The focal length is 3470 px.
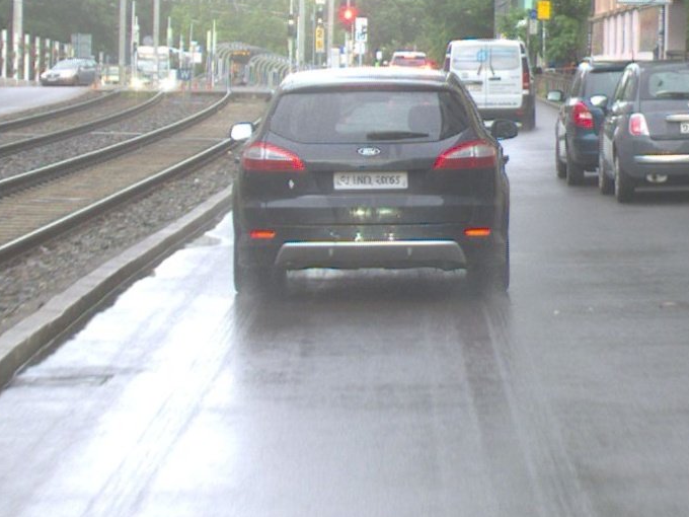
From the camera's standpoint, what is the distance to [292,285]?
2152 centimetres

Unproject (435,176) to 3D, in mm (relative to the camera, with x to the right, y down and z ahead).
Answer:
(560, -501, 21399)

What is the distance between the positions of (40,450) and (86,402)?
71.8 inches

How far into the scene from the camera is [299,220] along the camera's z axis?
71.3 feet

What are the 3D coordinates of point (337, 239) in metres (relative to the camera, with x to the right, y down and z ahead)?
(-0.04, -0.12, 21.49)

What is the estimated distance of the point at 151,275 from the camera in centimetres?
2394

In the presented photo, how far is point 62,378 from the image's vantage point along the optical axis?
17.4 meters

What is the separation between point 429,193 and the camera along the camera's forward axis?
2143 centimetres

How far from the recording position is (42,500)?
12329 mm

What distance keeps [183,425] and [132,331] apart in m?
4.60

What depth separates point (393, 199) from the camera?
21.5 m

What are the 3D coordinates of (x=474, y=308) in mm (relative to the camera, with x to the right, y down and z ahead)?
(801, 308, 21392)

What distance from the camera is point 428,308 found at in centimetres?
2154

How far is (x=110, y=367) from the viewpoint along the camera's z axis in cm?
1771
